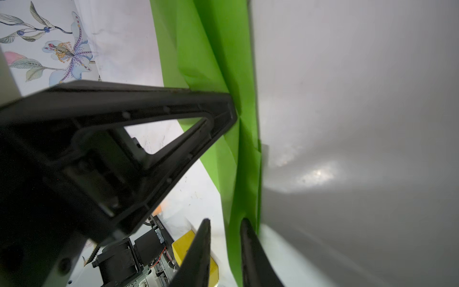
Find the offset of the green paper seen at (203, 35) from the fingertip point, expressed in the gripper frame.

Left 0.8 cm / up 9.3 cm / forward 2.1 cm

how much do i slide the jaws over and up or down so they're lined up on the small yellow block seen at (180, 246)

Left 5.3 cm / down 11.9 cm

Quick check: fingertips to the small yellow block seen at (180, 246), along the approach axis, how far?

6.0 cm

